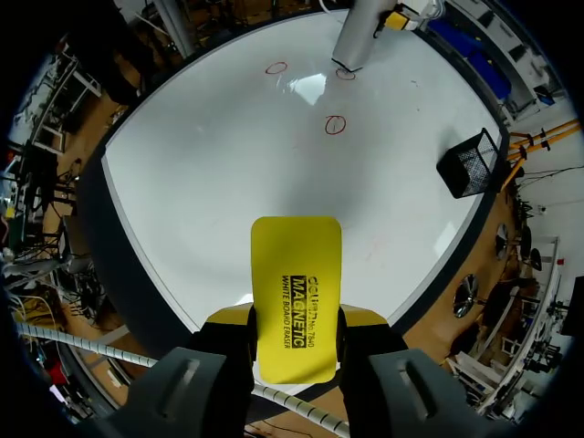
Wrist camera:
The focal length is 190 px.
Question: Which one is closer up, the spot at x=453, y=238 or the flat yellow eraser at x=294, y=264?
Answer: the flat yellow eraser at x=294, y=264

